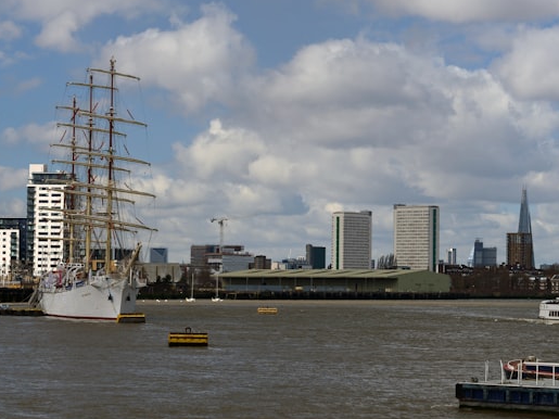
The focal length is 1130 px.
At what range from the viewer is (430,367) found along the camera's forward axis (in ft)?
237

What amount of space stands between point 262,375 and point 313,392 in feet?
34.4

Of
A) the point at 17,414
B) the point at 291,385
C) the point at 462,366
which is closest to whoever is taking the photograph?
the point at 17,414

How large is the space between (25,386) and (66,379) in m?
4.80

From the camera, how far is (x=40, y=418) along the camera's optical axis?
4511cm

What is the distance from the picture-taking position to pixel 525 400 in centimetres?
4715

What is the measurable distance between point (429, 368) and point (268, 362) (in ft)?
37.5

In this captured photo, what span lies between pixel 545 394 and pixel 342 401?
32.3 feet

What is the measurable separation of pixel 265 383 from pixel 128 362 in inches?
759

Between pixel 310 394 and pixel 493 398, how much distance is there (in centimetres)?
1004

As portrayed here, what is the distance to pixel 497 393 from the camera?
1893 inches

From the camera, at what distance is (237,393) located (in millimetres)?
54922

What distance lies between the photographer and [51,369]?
69279mm

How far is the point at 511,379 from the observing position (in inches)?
2152

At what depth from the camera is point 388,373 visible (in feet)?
219

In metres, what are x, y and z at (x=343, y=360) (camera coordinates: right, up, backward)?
(4.40, -10.41, -77.67)

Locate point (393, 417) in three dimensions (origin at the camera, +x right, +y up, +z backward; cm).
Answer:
(465, -850, -4605)

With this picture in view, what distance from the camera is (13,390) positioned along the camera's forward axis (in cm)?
5609

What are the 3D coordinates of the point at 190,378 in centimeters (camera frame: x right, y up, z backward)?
(-492, -939, -6351)

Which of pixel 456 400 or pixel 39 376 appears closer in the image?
pixel 456 400

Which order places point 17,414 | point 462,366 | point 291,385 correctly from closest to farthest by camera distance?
point 17,414, point 291,385, point 462,366

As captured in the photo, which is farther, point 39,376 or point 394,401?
point 39,376

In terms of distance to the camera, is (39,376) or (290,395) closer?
(290,395)
